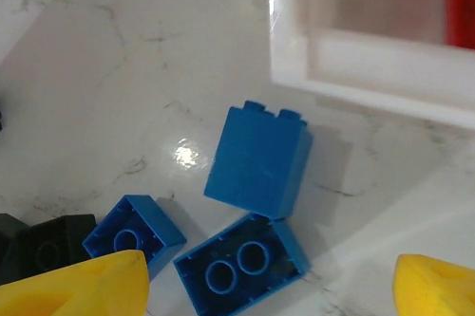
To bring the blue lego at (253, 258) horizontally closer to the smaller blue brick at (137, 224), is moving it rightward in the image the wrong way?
yes
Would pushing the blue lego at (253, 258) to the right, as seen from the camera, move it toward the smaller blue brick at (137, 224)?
no
